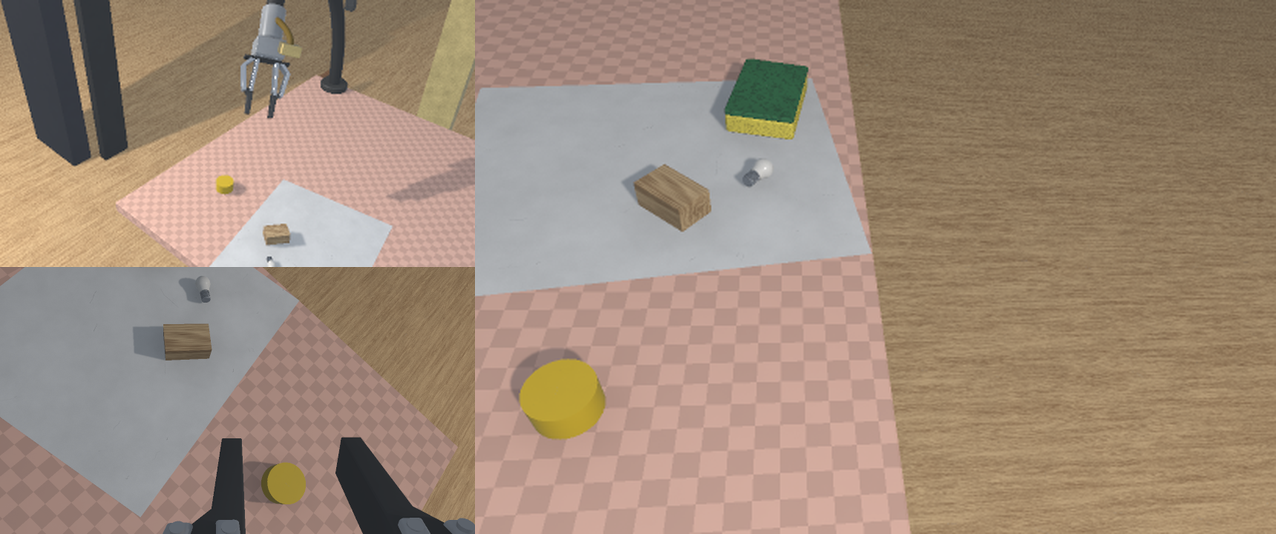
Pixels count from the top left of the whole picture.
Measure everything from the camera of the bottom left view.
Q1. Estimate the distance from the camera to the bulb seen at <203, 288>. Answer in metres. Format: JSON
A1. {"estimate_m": 0.401}

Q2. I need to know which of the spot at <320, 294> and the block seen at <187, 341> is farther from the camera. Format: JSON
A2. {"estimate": "spot at <320, 294>"}

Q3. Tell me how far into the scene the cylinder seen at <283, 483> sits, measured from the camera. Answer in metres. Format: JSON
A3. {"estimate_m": 0.341}

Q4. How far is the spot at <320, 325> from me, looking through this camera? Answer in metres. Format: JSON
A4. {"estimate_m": 0.443}

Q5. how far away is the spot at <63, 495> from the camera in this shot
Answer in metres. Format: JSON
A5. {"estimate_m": 0.314}

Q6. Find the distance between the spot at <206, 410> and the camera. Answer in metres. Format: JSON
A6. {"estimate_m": 0.371}

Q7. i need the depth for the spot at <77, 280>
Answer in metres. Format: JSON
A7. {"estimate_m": 0.384}

